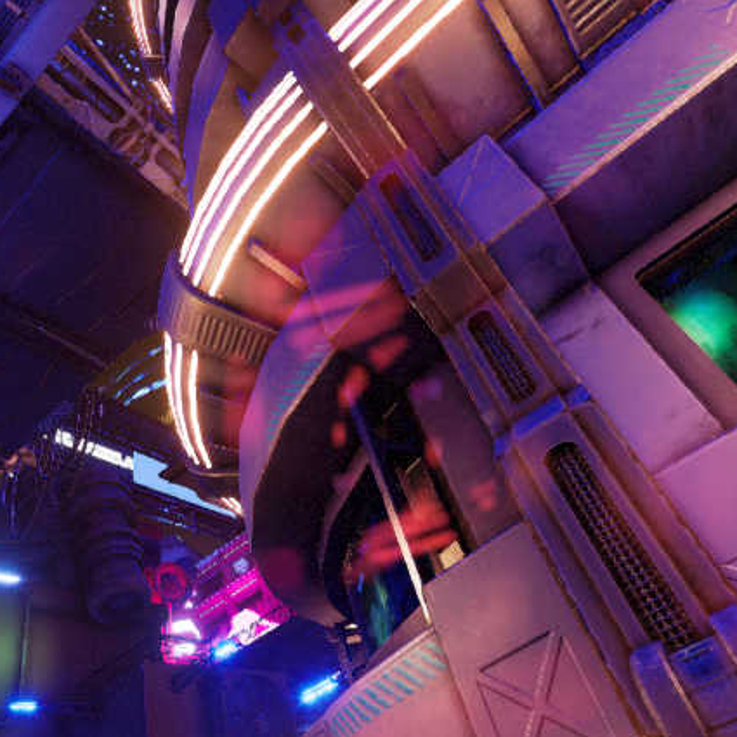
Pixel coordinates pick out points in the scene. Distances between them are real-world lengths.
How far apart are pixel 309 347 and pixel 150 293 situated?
10071mm

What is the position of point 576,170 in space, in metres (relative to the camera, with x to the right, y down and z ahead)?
(1.09, -1.01, 3.05)

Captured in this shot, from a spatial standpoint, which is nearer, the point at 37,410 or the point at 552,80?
the point at 552,80

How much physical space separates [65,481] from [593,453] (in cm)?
3341

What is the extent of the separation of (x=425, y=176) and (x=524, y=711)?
2.58m

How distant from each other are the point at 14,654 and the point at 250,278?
77.1 feet

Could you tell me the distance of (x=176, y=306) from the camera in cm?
485

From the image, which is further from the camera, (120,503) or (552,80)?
(120,503)

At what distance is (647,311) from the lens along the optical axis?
3.00 meters

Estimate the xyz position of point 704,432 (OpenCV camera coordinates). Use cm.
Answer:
(150, 30, 242)

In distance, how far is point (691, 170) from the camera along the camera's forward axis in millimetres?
3040

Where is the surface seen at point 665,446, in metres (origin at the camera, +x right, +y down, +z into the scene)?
(1.36, 0.37, 2.49)

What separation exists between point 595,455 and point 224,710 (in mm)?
22943

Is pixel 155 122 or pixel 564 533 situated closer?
pixel 564 533

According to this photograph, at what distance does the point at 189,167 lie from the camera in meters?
7.62

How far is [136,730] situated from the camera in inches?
718

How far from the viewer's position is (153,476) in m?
55.0

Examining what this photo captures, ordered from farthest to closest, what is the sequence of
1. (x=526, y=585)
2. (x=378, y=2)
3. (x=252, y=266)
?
(x=252, y=266), (x=378, y=2), (x=526, y=585)

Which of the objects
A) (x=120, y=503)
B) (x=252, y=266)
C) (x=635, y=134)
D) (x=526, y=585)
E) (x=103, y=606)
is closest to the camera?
(x=526, y=585)

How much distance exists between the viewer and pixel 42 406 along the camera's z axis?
13665 mm

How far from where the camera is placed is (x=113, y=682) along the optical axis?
65.9ft

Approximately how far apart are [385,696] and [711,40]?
3486mm

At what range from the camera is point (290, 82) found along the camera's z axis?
427 cm
